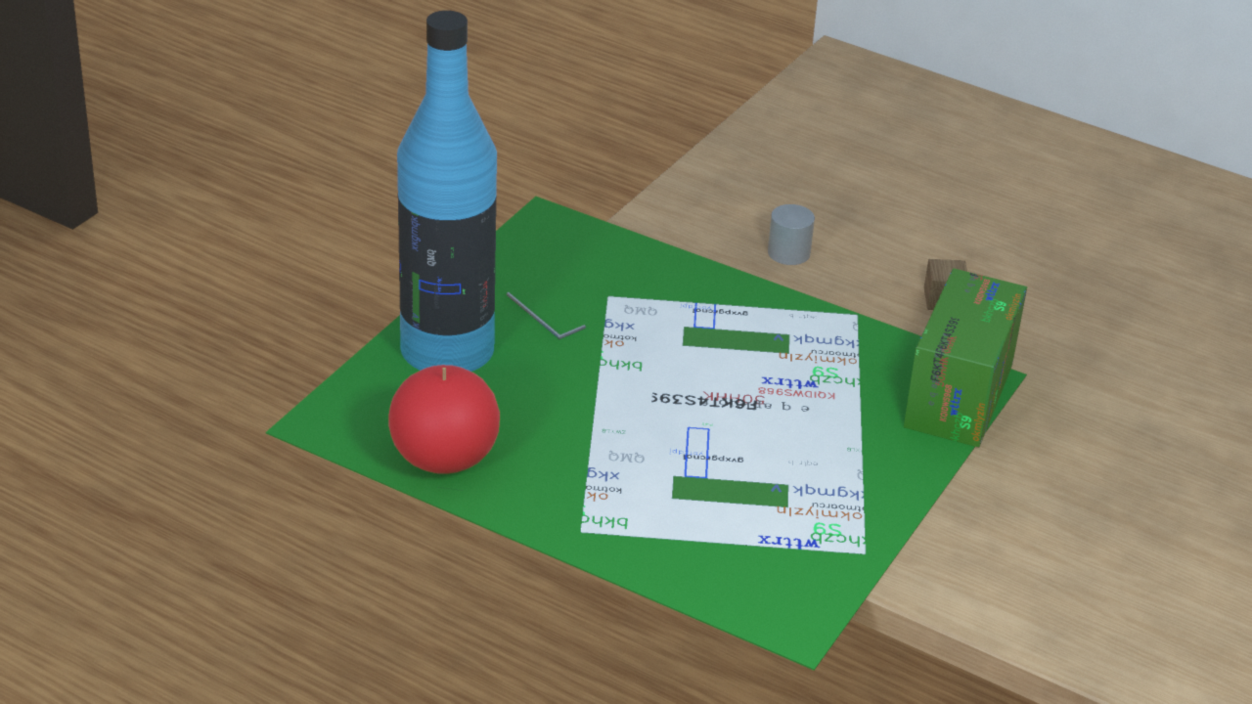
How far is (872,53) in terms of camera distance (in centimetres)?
224.5

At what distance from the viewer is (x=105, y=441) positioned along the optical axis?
2718 millimetres

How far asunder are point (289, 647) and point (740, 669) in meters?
0.49

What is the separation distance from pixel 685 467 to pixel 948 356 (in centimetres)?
21.8

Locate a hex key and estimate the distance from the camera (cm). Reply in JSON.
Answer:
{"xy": [543, 323], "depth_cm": 185.4}

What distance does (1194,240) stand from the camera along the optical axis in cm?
200.5

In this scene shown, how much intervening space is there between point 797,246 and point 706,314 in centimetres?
11.4

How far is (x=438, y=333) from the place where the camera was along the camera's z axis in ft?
5.81

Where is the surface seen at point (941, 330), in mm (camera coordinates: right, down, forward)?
(244, -16, 1740)

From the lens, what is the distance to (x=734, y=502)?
169.1cm

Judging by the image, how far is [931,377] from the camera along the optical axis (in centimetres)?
173.4

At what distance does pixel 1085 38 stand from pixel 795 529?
0.69 metres

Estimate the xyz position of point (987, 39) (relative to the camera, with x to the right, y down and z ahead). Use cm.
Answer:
(34.9, -30.2, 216.9)

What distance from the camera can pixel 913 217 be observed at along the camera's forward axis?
6.604ft

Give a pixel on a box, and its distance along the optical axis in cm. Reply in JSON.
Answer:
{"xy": [964, 357], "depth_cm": 171.5}

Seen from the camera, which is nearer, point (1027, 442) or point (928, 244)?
point (1027, 442)

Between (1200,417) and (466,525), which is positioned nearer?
(1200,417)

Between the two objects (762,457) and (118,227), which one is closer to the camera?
(762,457)

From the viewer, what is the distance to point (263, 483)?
8.760ft
